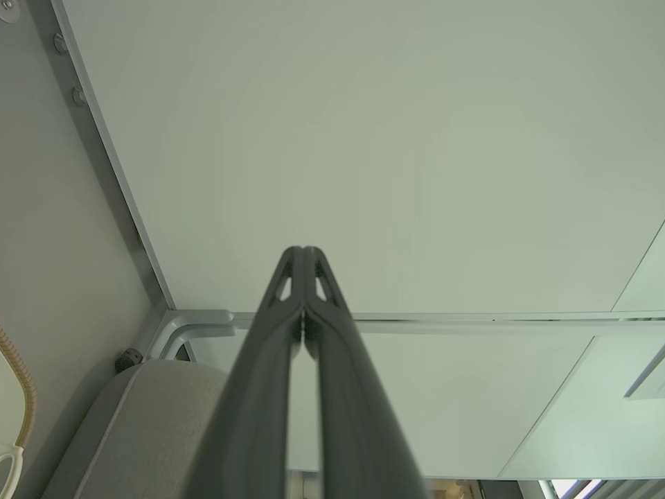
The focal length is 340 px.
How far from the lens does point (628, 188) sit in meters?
0.682

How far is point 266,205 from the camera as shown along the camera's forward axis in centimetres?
70.6

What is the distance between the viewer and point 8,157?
466 mm

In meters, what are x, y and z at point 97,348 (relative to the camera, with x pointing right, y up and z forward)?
(-0.511, -0.218, 0.689)

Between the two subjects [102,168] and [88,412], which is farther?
[102,168]

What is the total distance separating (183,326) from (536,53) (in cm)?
99.3

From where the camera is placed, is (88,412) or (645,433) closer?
(88,412)

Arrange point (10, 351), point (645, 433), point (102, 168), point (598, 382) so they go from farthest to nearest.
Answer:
point (645, 433) → point (598, 382) → point (102, 168) → point (10, 351)

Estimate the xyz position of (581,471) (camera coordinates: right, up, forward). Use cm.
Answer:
(101.6, -90.8, 146.7)

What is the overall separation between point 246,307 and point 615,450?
4.912ft

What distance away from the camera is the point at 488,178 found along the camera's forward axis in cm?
67.0

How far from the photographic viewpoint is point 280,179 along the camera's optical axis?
67.1 centimetres

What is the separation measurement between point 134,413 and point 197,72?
2.041 ft

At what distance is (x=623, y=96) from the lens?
57.8 cm

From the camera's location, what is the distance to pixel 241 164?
2.131 feet

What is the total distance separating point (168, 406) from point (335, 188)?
52.5 cm

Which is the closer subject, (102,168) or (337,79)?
(337,79)

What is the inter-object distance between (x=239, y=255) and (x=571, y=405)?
114.1cm

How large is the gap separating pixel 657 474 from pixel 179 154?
6.901 feet

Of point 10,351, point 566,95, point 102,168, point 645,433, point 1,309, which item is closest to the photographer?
point 10,351

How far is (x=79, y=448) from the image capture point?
1.790 feet

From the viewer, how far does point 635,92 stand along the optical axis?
1.885ft

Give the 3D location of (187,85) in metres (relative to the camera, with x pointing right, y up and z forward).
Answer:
(-0.251, 0.288, 0.557)
